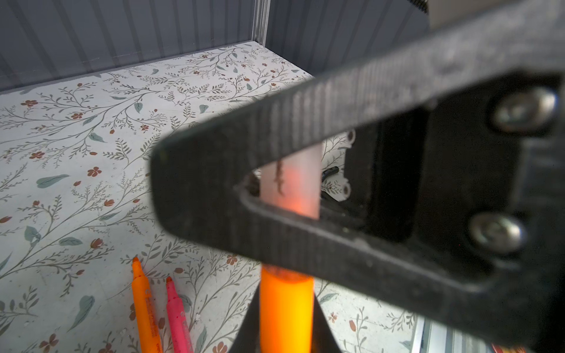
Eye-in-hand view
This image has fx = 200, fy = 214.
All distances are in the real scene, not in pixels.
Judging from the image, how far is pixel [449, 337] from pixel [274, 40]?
~0.855 metres

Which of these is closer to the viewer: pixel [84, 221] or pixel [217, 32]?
Pixel [84, 221] is nearer.

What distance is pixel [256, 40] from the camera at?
0.752 metres, roughly.

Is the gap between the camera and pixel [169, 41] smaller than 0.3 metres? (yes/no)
No.

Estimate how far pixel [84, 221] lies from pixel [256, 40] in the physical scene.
Around 0.751 metres, point to point.

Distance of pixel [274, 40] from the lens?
About 0.733 metres from the camera.

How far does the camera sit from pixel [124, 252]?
Roughly 0.236 metres.

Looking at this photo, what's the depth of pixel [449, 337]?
I'd say 0.258 metres.

